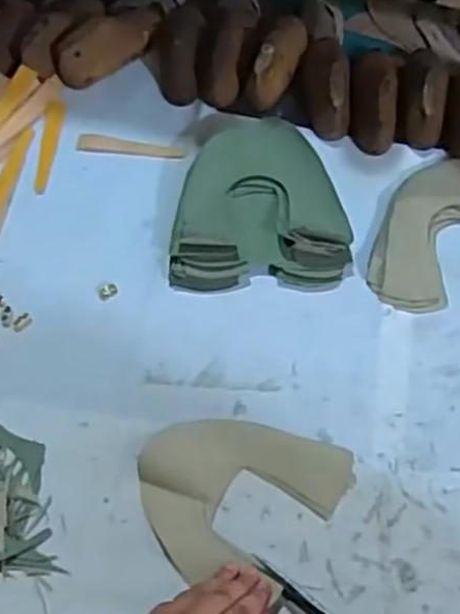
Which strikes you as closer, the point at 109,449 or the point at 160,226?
the point at 109,449

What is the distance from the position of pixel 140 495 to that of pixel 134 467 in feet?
0.09

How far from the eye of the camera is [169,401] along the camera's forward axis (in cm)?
65.3

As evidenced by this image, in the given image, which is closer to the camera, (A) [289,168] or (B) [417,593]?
(B) [417,593]

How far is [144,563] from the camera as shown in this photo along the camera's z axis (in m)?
0.58

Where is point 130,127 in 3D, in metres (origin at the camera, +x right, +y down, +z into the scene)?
(-0.108, -0.194, 0.801)

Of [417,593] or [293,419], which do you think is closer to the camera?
[417,593]

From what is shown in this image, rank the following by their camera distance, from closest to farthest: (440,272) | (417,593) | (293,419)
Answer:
(417,593), (293,419), (440,272)

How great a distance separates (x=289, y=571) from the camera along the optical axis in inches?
22.85

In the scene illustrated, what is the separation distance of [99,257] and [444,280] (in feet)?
1.11

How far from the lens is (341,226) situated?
707 mm

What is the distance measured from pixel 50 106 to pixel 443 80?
42.9cm

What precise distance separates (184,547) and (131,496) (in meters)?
0.06

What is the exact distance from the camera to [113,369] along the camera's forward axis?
0.67 meters

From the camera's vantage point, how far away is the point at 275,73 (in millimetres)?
781

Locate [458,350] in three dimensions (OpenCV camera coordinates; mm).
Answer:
(214, 40, 678)

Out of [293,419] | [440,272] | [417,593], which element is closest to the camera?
[417,593]

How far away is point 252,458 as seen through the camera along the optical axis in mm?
620

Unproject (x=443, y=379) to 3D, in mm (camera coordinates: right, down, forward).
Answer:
(197, 66, 665)

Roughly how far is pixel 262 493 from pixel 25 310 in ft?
0.91

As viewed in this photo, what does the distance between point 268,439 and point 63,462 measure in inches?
6.88

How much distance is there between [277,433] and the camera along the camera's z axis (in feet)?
2.06

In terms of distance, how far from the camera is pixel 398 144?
798 millimetres
